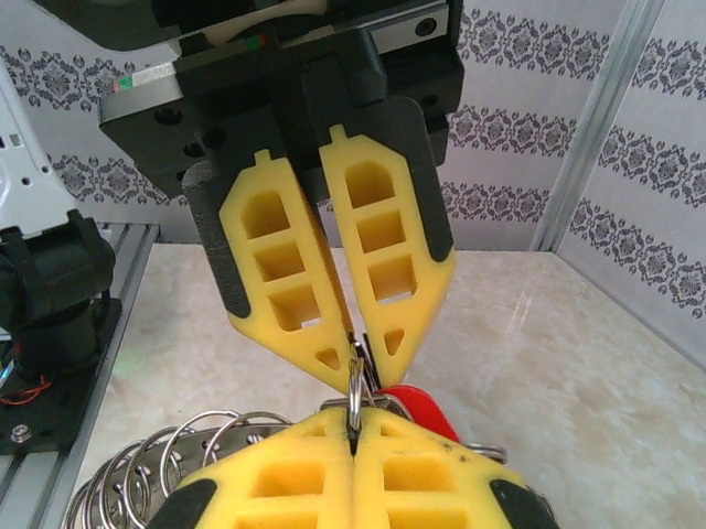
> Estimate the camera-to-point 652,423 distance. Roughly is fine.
18 inches
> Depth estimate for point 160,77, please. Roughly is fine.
4 inches
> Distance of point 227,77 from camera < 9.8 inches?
yep
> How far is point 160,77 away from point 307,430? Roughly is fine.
4 inches
